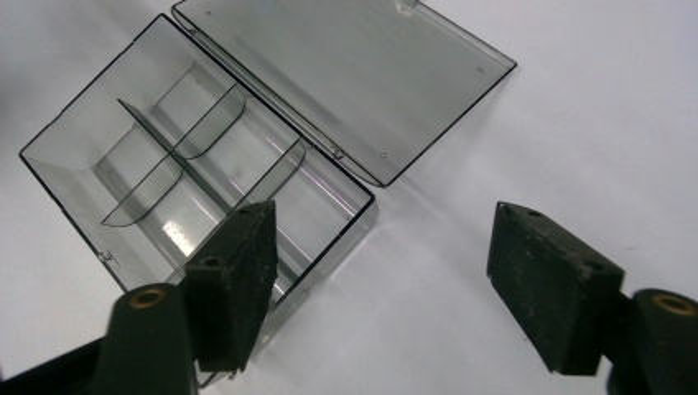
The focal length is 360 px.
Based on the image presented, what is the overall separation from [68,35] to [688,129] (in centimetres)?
44.2

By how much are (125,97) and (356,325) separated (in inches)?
8.31

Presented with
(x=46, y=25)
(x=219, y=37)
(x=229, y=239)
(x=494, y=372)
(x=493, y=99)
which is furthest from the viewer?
(x=46, y=25)

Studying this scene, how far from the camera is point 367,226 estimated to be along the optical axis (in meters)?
0.214

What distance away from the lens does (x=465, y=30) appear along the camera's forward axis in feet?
0.765

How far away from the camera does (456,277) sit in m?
0.200

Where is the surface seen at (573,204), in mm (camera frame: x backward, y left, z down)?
(-198, -125, 4)

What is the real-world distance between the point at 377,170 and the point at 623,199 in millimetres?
136

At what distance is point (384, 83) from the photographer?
234 mm

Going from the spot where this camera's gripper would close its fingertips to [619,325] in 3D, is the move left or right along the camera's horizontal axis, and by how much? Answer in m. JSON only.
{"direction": "right", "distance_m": 0.038}

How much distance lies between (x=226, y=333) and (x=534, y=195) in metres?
0.189

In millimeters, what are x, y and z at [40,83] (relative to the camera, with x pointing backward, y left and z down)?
(-288, 249, -93)

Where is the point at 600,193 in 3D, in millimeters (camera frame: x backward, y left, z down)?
(-197, -139, -2)

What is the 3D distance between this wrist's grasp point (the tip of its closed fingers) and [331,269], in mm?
107

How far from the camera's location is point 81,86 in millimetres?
279

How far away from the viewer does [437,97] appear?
0.741ft

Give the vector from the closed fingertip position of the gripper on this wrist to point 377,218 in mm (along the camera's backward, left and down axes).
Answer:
(-102, -9, 6)

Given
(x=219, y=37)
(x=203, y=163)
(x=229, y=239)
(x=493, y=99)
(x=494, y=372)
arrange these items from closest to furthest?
(x=229, y=239) < (x=494, y=372) < (x=493, y=99) < (x=203, y=163) < (x=219, y=37)

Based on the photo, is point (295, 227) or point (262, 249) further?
point (295, 227)

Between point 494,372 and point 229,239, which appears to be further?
point 494,372

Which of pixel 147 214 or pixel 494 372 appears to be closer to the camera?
pixel 494 372

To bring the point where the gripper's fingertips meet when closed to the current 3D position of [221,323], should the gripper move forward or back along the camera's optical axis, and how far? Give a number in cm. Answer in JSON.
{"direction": "back", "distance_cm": 4.5}

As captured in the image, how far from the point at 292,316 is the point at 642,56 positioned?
0.257m

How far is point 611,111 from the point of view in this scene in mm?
206

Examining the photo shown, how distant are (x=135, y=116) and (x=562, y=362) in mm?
260

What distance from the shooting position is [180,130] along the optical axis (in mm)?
251

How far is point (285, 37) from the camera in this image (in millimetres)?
256
